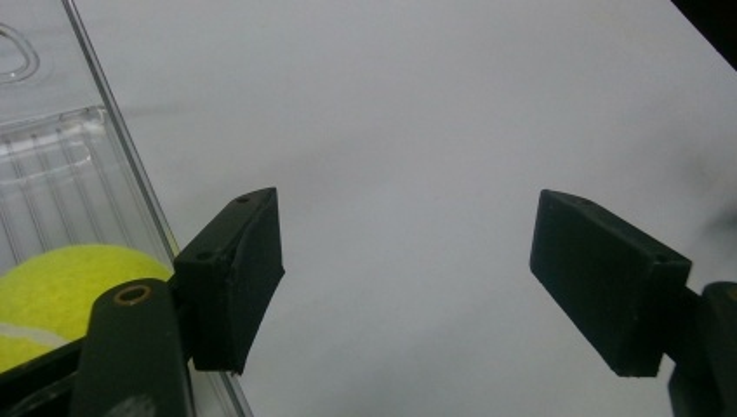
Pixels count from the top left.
1. How much more remote from the camera is the point at <458, 39> than the point at <616, 313>?
Approximately 9.0 in.
2. Next: the point at <59, 124> or the point at <532, 132>, which is closer to the camera?
The point at <59, 124>.
3. So how far away from us is the point at <560, 339> in this picture?
Approximately 9.1 in.
4. how far apart the point at <560, 339> and the point at <458, 39>
Approximately 9.3 in.
5. What's the spatial distance between the point at <218, 275> and the point at <616, 313>?
Approximately 3.0 in.
6. From where this photo was taken, how far away is the point at <593, 197>?
Approximately 11.2 in.
